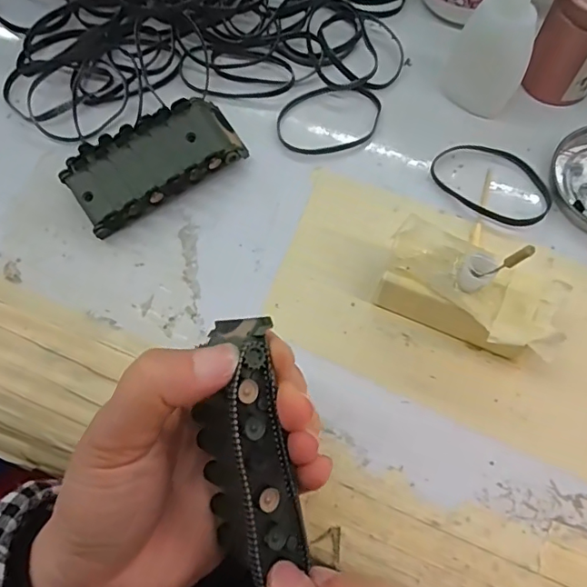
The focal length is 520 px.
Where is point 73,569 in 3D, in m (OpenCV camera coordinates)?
(-0.078, 0.097, 0.183)

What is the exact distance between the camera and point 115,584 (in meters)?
0.185

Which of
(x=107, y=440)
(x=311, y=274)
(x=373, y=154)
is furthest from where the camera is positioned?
(x=373, y=154)

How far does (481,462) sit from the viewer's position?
0.243 meters

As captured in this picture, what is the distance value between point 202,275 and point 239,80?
0.473 ft

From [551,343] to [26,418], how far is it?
0.250 metres

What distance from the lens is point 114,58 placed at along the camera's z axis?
13.58 inches

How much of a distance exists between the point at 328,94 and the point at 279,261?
0.405ft

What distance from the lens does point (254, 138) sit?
320 millimetres

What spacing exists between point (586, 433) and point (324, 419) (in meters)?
0.125

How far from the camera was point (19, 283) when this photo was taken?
284 mm

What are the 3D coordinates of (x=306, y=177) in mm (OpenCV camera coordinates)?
(8, -69, 310)

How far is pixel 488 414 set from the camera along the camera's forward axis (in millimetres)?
252

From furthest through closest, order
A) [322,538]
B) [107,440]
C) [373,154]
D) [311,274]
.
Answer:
[373,154] → [311,274] → [322,538] → [107,440]

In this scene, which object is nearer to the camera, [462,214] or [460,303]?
[460,303]

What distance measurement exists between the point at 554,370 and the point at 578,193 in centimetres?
10.9

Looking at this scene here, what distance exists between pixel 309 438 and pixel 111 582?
8.8cm

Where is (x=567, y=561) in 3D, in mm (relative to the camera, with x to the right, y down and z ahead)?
(118, 116, 225)

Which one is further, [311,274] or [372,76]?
[372,76]

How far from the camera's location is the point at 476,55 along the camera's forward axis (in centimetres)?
30.2

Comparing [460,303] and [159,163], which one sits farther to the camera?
[159,163]

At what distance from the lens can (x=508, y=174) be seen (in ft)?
1.011

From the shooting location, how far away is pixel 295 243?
0.293m
